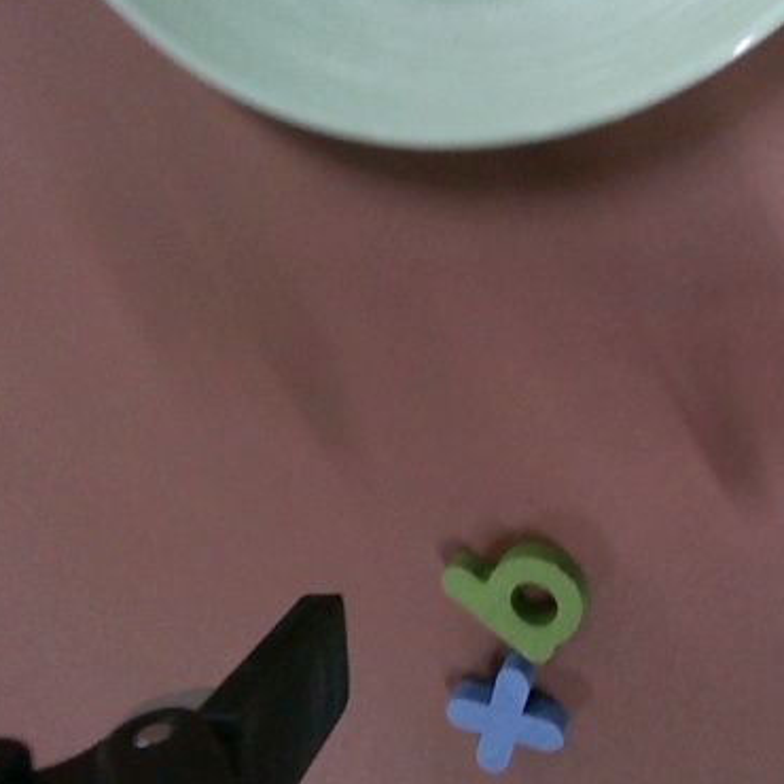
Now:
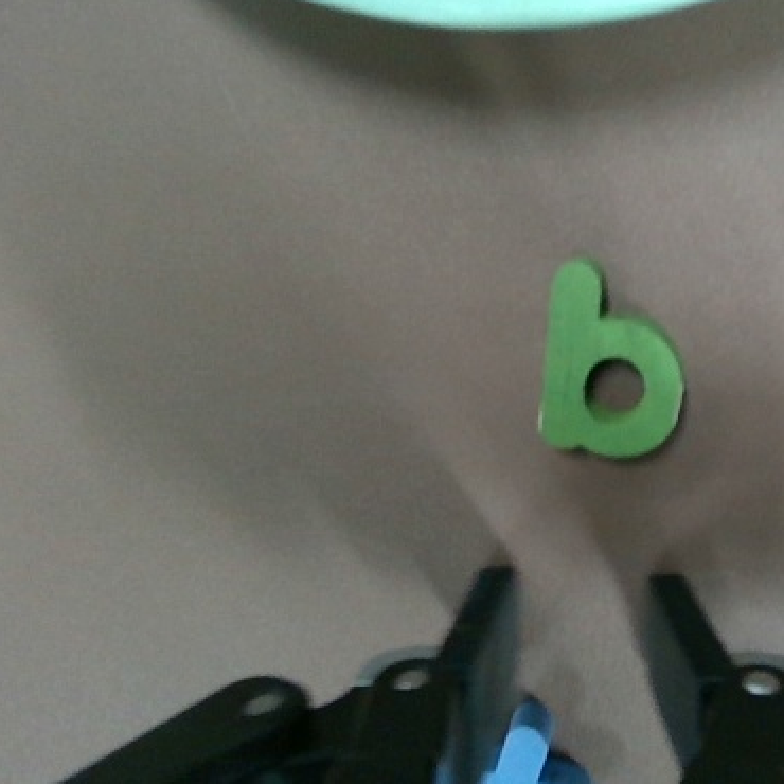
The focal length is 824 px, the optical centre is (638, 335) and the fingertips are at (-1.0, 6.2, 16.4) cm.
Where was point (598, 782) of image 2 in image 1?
[572, 715]
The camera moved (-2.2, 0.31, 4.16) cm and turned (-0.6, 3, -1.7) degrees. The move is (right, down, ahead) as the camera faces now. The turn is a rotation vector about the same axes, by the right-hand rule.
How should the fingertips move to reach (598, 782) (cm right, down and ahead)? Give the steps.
Match in image 1: (572, 715)
Lens distortion: small
Without the rotation = (572, 715) rotated by (0.6, -3, 1.7) degrees = (518, 704)
Parallax in x = 518 − 598 = -80 px
Pixels from centre = 518 − 638 = -120 px
Depth = (focal length × move right − pixels from centre × move ahead) ÷ parallax = (824 × (-2.2) − (-120) × 4.16) ÷ (-80) = (-1812.8 − (-499.2)) ÷ (-80) = -1313.6 ÷ (-80) = 16.4 cm
Right of the camera = (x − centre x) × depth ÷ focal length = (598 − 638) × 16.4 ÷ 824 = -0.8 cm
Down from the camera = (y − centre y) × depth ÷ focal length = (782 − 335) × 16.4 ÷ 824 = 8.9 cm
From the fingertips = (right, down, depth) − fingertips = (-0.8, 8.9, 16.4) − (-1.0, 6.2, 16.4) = (0.2, 2.7, 0.0) cm
If I closed now, would that point be between the fingertips? no
